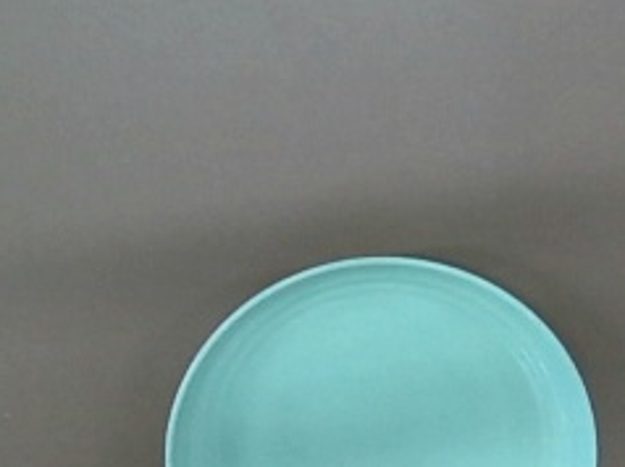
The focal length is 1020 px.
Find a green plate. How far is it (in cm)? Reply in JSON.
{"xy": [382, 428], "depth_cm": 48.2}
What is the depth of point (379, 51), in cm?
44.1
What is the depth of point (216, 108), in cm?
44.3
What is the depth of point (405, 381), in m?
0.476
